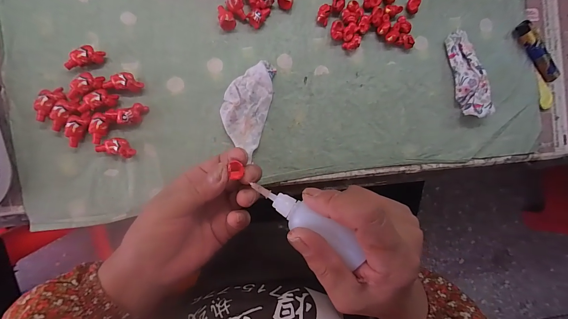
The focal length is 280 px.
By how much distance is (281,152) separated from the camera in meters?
0.315

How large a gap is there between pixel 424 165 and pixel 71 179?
1.281 feet

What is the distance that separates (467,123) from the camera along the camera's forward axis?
33.7 centimetres

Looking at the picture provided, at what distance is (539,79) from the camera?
1.121ft

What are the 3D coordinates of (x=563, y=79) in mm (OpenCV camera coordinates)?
(353, -101, 352)

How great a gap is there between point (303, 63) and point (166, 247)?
23.5 centimetres

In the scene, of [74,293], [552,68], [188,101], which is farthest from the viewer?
[552,68]

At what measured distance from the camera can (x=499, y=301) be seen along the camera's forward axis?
113.2cm

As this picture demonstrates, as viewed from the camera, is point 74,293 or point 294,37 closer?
point 74,293

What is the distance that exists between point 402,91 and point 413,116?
0.032 meters

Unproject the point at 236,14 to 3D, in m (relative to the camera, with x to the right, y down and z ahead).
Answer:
(-0.051, -0.156, 0.299)

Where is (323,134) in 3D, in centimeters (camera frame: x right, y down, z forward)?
(4.6, -2.9, 32.0)

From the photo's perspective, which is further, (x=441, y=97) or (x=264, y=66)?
(x=441, y=97)

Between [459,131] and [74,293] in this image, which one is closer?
[74,293]

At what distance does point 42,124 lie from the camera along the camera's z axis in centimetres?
28.3

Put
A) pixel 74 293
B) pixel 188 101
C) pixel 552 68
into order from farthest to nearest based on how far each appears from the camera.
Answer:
pixel 552 68
pixel 188 101
pixel 74 293

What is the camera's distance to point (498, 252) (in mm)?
1107

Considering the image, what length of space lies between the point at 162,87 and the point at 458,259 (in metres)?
1.267

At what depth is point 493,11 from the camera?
34.0 cm

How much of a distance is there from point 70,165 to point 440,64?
0.427 m

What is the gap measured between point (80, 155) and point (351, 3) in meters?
0.334

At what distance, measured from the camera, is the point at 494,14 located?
1.113 feet

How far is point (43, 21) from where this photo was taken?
0.282m
